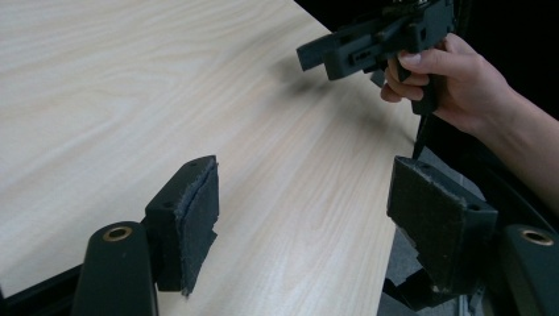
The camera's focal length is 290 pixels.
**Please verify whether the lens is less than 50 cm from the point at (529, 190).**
Yes

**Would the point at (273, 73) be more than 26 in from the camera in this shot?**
No

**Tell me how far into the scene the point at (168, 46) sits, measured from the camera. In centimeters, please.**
25 cm

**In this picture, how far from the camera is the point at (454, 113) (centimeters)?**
30 cm

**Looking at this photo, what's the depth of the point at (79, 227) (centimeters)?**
15 cm

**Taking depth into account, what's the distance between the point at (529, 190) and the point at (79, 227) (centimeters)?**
41 cm

